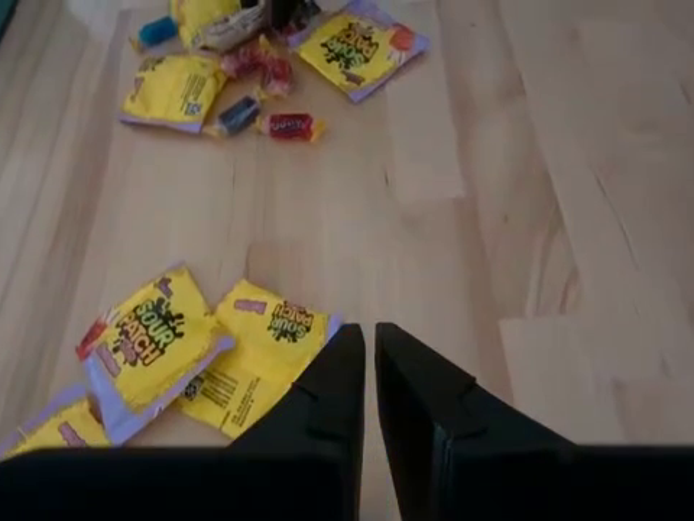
Estimate the distance from the camera to the spot at (x=538, y=426).
=> Estimated at 6.2 cm.
Answer this for the image: the spot at (x=328, y=385) closer to the camera than the spot at (x=375, y=71)? Return a boolean.
=> true
What distance is the spot at (x=104, y=217) from the camera at?
=> I'd estimate 30.8 cm.
Less than 46 cm from the camera: is that where the spot at (x=615, y=427) is? Return a boolean.
=> true
distance camera the spot at (x=609, y=447)
=> Depth: 3.6 cm.
